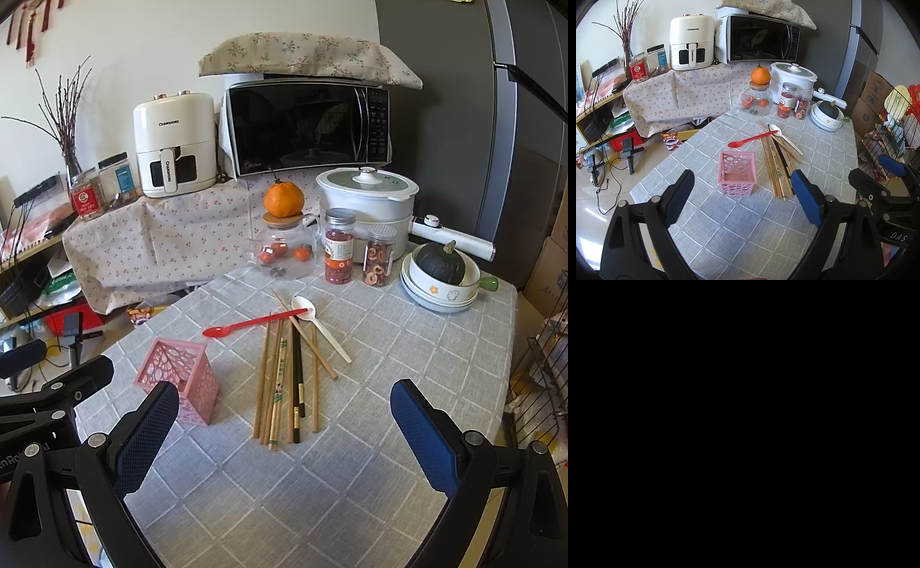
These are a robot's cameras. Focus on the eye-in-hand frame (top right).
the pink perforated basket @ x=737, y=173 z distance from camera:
34.4 centimetres
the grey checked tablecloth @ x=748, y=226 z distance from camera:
25.5 centimetres
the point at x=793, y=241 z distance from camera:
22.0 centimetres
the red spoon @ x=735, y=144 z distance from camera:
42.4 centimetres
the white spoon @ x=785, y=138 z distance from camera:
44.7 centimetres
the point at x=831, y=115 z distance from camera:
45.4 centimetres
